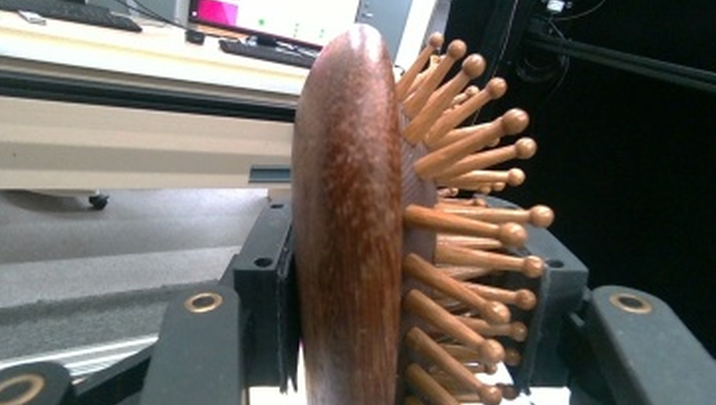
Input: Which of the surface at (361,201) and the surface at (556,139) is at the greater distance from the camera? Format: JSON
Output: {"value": "surface at (556,139)"}
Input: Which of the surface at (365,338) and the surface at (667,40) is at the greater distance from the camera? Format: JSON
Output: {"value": "surface at (667,40)"}
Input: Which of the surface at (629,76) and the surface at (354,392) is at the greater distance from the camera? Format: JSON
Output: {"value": "surface at (629,76)"}
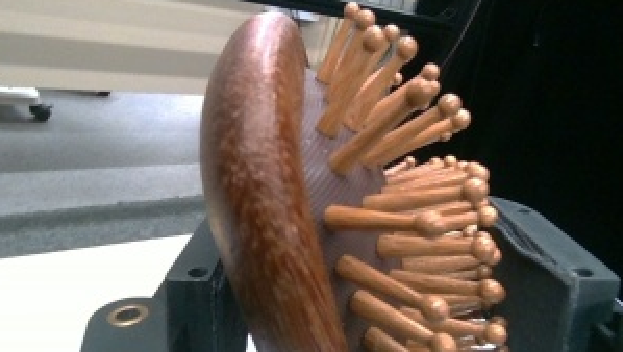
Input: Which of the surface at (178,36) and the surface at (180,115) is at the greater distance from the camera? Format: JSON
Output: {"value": "surface at (180,115)"}
